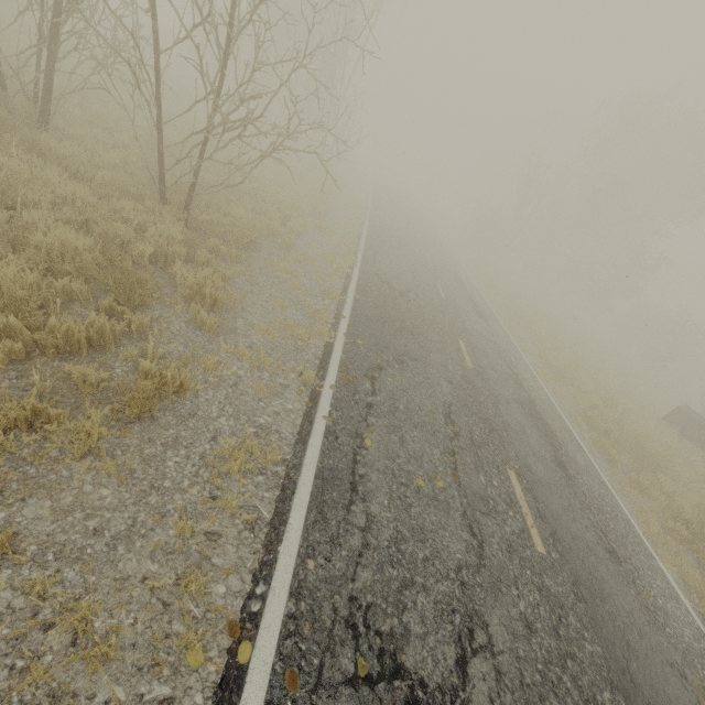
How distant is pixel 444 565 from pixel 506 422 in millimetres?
4513

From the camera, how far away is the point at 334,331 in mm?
7461

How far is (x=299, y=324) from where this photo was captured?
282 inches

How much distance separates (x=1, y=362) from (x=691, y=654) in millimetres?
9608

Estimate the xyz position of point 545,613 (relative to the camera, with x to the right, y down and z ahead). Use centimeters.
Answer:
(234, 315, 427)

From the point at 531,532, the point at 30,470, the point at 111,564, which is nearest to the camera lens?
the point at 111,564

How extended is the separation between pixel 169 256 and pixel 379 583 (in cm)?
609

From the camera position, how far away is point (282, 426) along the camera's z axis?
15.6 feet

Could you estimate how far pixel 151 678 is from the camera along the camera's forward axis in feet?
8.04

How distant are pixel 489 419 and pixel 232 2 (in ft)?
30.1

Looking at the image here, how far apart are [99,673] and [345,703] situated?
176 centimetres

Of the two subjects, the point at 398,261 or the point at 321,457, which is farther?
the point at 398,261

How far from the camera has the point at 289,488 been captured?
4.02 meters

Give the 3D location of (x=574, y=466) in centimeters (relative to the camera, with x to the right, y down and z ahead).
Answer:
(504, 259, 800)

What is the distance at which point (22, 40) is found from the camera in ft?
37.8

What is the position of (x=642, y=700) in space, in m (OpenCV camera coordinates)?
(3.30, 3.96, 4.01)

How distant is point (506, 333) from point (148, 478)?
14.3 metres

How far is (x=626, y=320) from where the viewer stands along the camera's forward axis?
1371 inches

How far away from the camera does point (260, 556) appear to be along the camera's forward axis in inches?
132

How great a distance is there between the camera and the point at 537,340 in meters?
16.9

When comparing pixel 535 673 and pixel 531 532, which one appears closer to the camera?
pixel 535 673

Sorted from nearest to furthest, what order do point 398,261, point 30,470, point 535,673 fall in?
point 30,470 < point 535,673 < point 398,261

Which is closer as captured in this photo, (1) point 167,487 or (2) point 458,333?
(1) point 167,487
